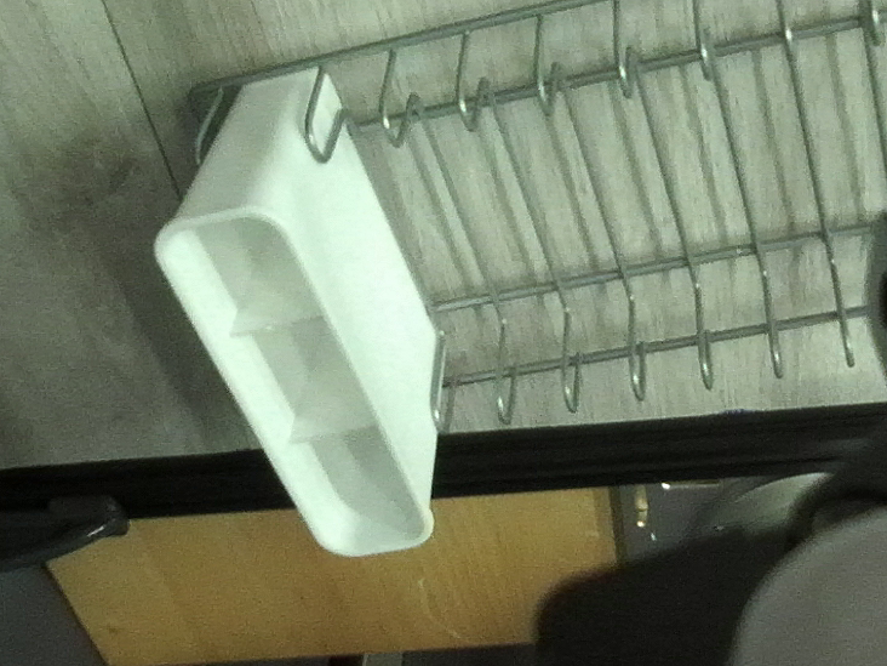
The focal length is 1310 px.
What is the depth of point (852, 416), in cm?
57.4
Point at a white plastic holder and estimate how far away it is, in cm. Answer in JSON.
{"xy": [278, 251], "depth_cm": 40.5}
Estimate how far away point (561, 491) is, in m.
0.614
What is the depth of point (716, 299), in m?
0.534
